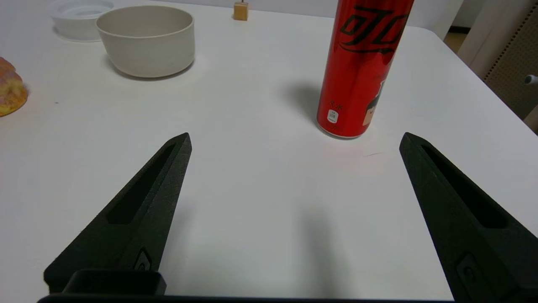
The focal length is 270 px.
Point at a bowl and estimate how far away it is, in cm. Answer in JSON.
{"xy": [139, 54], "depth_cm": 31.2}
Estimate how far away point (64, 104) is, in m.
0.287
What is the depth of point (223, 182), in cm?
22.7
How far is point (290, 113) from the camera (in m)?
0.309
